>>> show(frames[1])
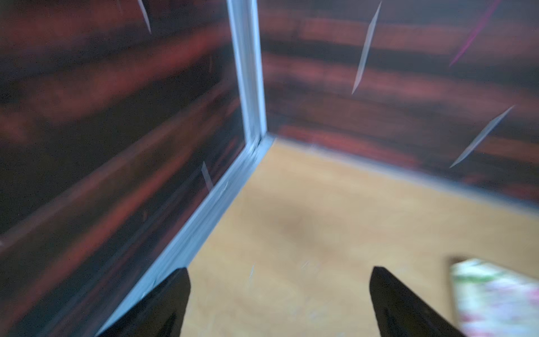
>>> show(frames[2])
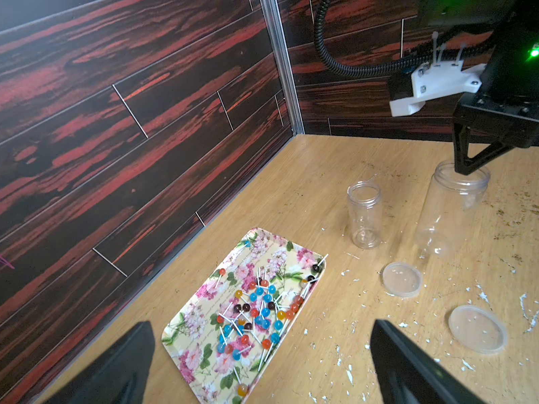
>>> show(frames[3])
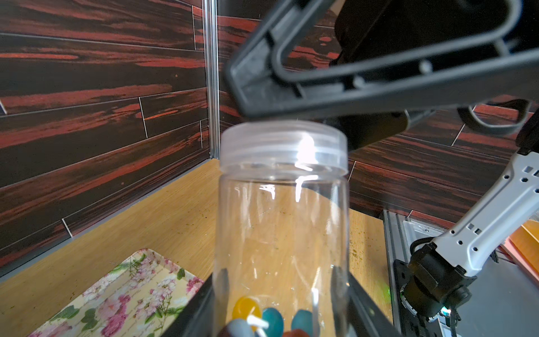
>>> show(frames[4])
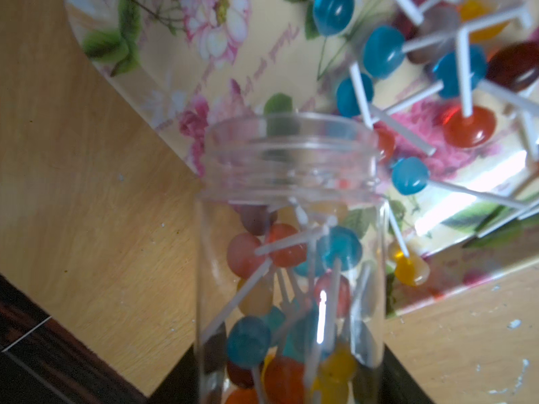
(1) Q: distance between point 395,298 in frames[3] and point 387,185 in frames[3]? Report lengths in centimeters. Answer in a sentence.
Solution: The real-world distance between point 395,298 in frames[3] and point 387,185 in frames[3] is approximately 33.0 cm.
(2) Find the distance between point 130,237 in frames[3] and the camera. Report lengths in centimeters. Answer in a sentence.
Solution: The estimated depth of point 130,237 in frames[3] from the camera is 44.9 cm.
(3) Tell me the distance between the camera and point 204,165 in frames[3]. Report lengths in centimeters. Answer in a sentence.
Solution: Measured from the camera, point 204,165 in frames[3] is 75.1 cm away.
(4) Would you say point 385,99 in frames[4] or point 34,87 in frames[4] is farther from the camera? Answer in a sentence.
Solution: Between point 385,99 in frames[4] and point 34,87 in frames[4], the greater distance from the camera belongs to point 34,87 in frames[4].
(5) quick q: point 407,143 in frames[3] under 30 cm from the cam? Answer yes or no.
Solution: No.
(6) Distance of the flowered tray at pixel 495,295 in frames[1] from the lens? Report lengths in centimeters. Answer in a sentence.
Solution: From where the picture was taken, the flowered tray at pixel 495,295 in frames[1] is about 26.8 cm away.
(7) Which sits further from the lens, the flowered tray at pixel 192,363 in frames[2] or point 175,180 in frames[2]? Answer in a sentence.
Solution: Ranking point 175,180 in frames[2] and the flowered tray at pixel 192,363 in frames[2] by depth, the farther comes out as point 175,180 in frames[2].
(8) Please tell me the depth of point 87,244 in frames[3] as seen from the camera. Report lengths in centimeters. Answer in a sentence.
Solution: Relative to the camera, point 87,244 in frames[3] sits at a depth of 41.8 cm.
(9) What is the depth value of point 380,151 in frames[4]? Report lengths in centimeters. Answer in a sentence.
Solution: The distance from the camera to point 380,151 in frames[4] comes out to 9.2 cm.
